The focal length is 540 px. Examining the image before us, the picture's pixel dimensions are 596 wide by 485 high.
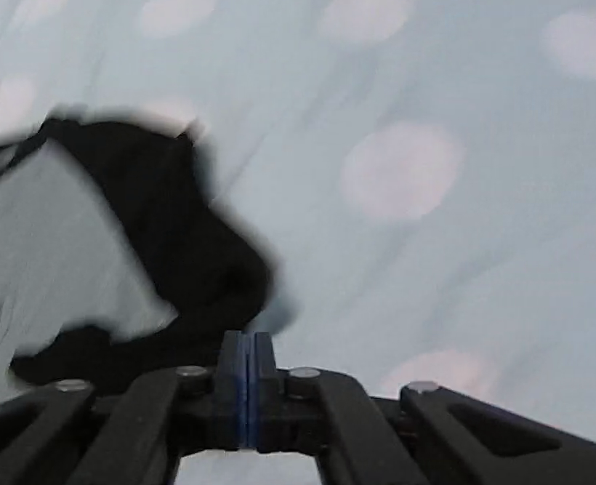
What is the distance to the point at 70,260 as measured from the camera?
33.5 cm

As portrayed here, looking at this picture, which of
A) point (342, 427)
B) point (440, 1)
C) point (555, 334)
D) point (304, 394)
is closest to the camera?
point (342, 427)

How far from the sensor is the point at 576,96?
321 millimetres

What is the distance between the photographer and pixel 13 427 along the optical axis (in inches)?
2.82

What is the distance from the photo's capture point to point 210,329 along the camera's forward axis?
0.290 m

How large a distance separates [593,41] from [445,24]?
11.4 cm

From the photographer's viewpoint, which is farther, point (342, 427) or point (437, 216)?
point (437, 216)

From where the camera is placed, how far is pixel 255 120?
0.358 metres

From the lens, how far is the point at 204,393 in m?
0.100

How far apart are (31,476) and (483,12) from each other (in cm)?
40.4

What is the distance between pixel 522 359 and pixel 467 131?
14.4 cm

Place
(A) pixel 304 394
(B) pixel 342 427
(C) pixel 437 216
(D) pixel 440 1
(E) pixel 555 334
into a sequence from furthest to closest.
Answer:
1. (D) pixel 440 1
2. (C) pixel 437 216
3. (E) pixel 555 334
4. (A) pixel 304 394
5. (B) pixel 342 427

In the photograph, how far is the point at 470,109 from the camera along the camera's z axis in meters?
0.331

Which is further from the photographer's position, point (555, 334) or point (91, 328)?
point (91, 328)

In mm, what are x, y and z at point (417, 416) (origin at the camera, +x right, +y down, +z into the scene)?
(20, 28, 84)

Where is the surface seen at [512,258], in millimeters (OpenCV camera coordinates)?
(118, 10, 286)

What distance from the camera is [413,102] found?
34.1 centimetres

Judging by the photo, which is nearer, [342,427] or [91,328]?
[342,427]

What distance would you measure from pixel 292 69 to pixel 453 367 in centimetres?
22.9

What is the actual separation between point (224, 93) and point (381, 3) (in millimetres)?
141

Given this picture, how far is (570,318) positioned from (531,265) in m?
0.037

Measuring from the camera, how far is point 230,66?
38.5 centimetres

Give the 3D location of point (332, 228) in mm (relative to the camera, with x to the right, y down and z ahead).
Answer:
(20, -8, 314)
